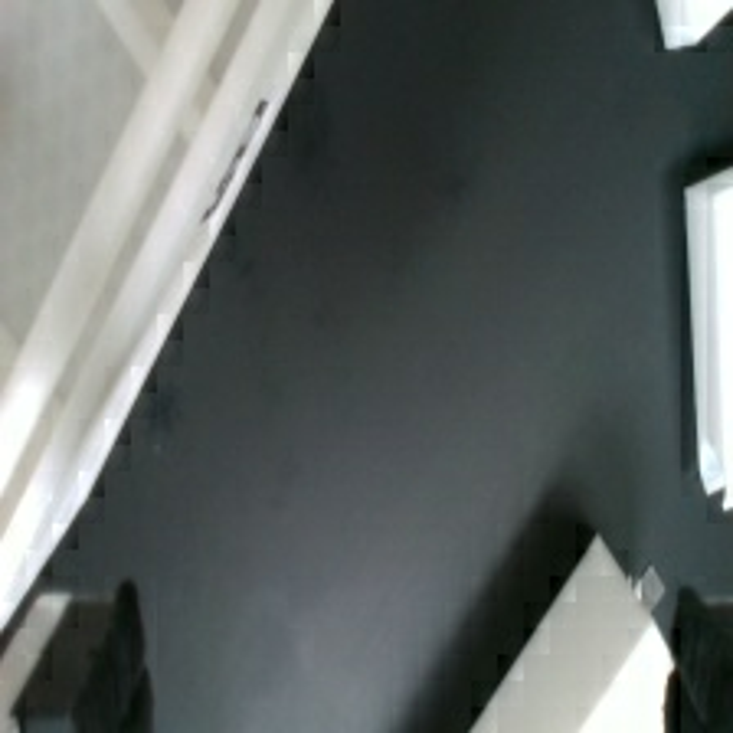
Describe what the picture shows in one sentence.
A blurry close view of a dark, smooth surface with a long pale frame running diagonally across the upper left, white box-like objects on the right and at the bottom, and dark gripper parts in the lower corners.
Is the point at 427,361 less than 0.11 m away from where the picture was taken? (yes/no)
no
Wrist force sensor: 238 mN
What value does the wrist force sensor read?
238 mN
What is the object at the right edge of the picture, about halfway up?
A white box-like object
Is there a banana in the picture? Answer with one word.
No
